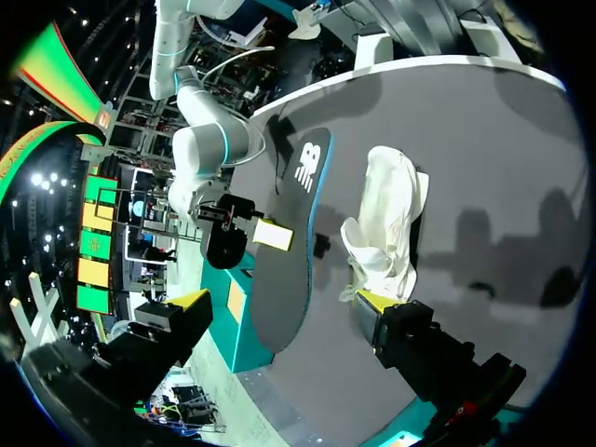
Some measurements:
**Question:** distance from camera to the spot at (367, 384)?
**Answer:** Looks like 0.280 m.

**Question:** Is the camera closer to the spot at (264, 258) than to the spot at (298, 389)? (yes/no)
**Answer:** Yes.

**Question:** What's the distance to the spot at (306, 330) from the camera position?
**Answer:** Roughly 0.438 m from the viewpoint.

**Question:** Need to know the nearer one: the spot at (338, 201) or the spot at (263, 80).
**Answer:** Closer: the spot at (338, 201)

